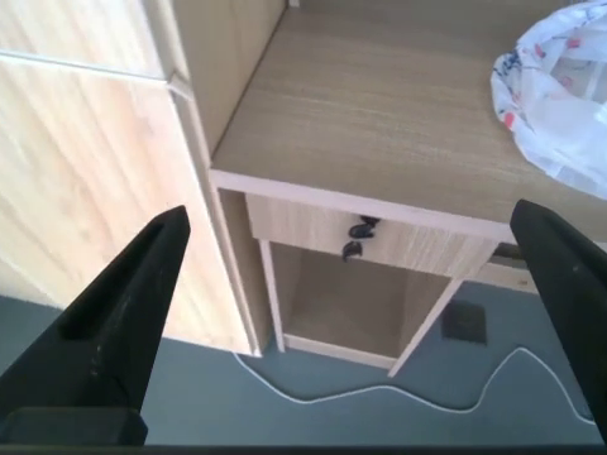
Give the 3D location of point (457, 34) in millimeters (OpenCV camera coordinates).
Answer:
(216, -268, 583)

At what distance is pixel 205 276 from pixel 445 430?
69.3 cm

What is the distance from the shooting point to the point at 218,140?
45.6 centimetres

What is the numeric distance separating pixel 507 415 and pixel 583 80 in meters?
0.784

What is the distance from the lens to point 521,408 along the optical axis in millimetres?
972

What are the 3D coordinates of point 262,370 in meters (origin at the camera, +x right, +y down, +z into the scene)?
(-0.097, 0.354, 1.009)

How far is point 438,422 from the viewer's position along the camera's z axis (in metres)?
0.953

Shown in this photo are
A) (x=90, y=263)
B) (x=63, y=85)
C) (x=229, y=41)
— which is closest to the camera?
(x=63, y=85)

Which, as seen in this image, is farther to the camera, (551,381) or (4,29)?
(551,381)

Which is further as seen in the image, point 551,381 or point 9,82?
point 551,381

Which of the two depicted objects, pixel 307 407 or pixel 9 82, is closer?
pixel 9 82

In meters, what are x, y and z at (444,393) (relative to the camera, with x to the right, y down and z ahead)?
(0.343, 0.405, 0.987)

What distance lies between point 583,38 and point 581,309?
0.603m

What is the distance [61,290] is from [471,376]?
94.8 centimetres

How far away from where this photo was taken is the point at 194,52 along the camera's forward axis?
0.361m

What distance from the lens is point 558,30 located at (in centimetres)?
51.4

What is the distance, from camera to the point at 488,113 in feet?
1.613

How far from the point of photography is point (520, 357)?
1040 millimetres

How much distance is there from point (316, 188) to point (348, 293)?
1.963 ft

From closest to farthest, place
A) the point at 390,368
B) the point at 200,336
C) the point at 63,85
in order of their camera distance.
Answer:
the point at 63,85, the point at 200,336, the point at 390,368

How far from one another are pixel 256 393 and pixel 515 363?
652 mm

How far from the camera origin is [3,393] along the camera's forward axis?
0.233ft

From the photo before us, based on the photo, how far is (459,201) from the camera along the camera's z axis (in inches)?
16.37
